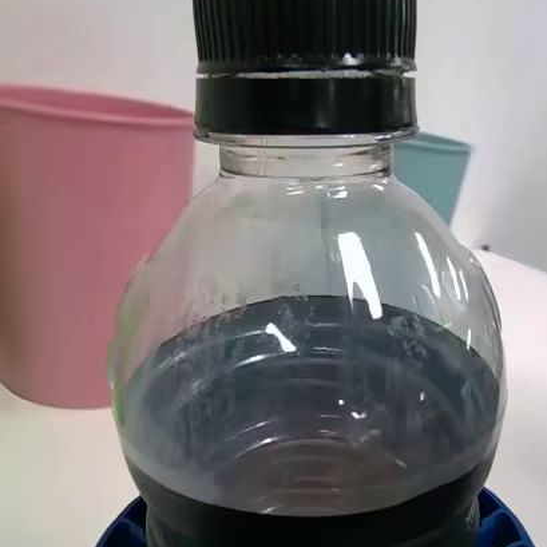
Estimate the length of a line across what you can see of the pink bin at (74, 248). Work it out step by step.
True span ≈ 26.9 cm
Edges: (96, 95), (96, 408)
Apparent span = 408 − 95 = 313 px
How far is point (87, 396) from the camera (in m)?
0.412
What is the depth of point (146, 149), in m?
0.352
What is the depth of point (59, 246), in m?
0.358
